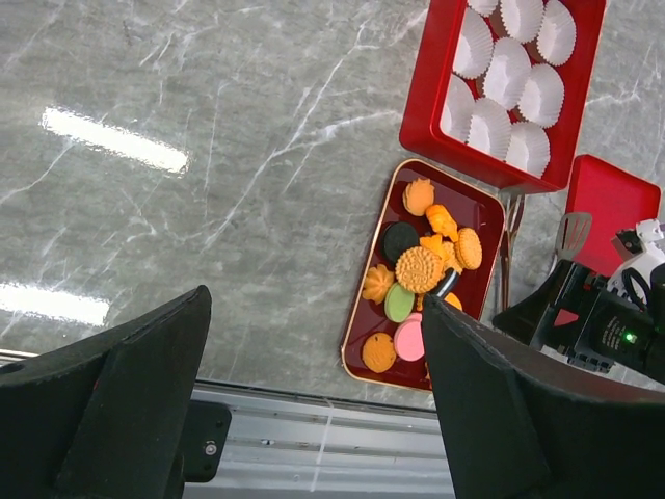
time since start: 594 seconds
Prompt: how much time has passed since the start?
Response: 594 seconds have passed since the start.

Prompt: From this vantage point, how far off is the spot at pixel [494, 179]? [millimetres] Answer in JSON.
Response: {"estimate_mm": 478}

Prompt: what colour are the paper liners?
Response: the paper liners are white.

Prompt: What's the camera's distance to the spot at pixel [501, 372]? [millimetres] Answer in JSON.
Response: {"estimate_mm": 80}

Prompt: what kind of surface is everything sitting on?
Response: it's all on a grey marble-look surface with white veins.

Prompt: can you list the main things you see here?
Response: toy-like cookies, a tray, a box with paper liners, utensils, a robot gripper

